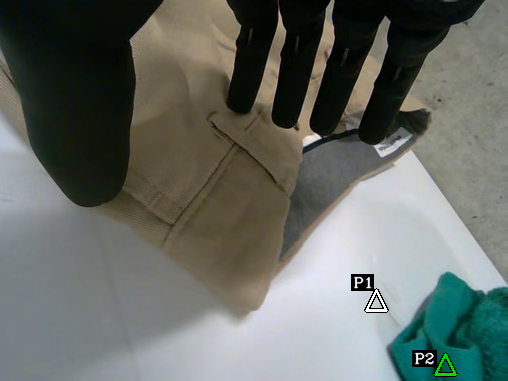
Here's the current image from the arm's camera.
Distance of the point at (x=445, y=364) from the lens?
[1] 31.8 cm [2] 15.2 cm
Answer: 2
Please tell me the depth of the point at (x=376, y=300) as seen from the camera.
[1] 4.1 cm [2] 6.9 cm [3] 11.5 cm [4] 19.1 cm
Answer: 4
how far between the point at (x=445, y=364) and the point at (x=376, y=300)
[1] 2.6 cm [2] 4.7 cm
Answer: 2
